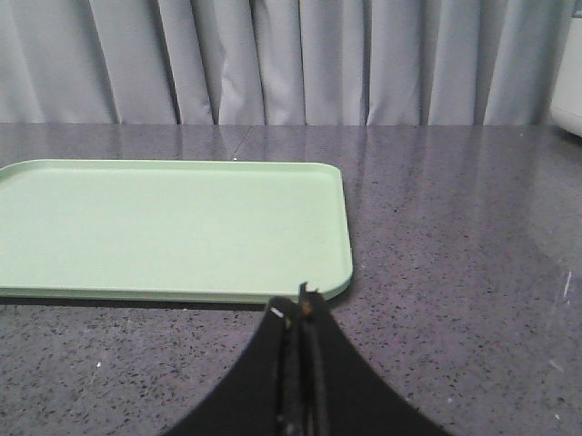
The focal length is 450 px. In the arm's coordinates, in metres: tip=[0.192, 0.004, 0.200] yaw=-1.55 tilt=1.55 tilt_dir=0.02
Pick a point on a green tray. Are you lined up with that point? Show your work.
Green tray: at (174, 228)
Where the gripper would land if lowered straight down: below the image
Gap right in the image ≈ -0.108 m
Gap up in the image ≈ 0.253 m
Image right, in the arm's axes = (cos(yaw), sin(yaw)) = (cos(-1.55), sin(-1.55)) = (0.021, -1.000)
Image up, in the arm's axes = (-sin(yaw), cos(yaw)) = (1.000, 0.021)
Move = gap right · image right + gap up · image up = -0.108 · (0.021, -1.000) + 0.253 · (1.000, 0.021) = (0.251, 0.113) m
Target = tip + move = (0.192, 0.004) + (0.251, 0.113) = (0.443, 0.117) m
Length of the move = √(0.251² + 0.113²) = 0.275 m
Lined up (within 0.02 m)? 0.275 ≥ 0.02, so no
